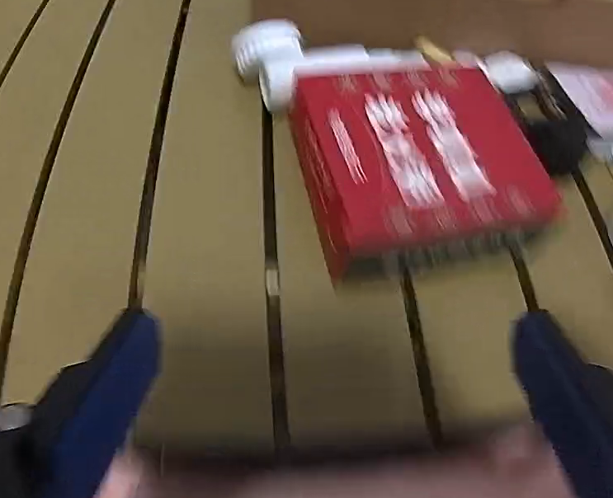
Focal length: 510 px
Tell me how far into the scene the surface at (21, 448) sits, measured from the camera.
The depth is 6.9 centimetres.
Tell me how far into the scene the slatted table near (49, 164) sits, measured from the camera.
The depth is 24.5 centimetres.
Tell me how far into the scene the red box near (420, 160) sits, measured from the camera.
The depth is 21.7 centimetres.
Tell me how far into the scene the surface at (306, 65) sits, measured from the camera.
The depth is 25.4 centimetres.
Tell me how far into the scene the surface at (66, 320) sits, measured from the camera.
The depth is 19.9 centimetres.
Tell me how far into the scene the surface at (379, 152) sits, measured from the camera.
The depth is 21.6 centimetres.
